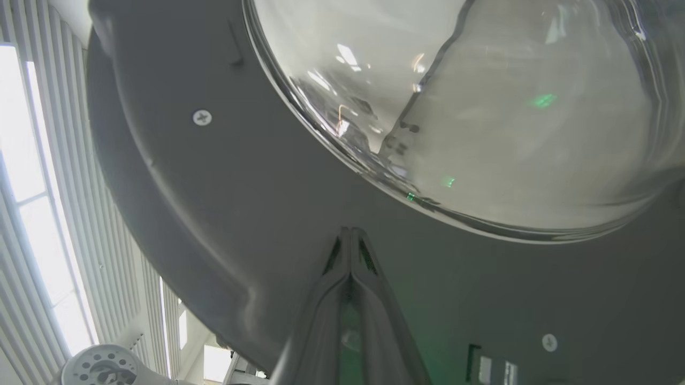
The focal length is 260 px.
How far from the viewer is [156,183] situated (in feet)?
0.30
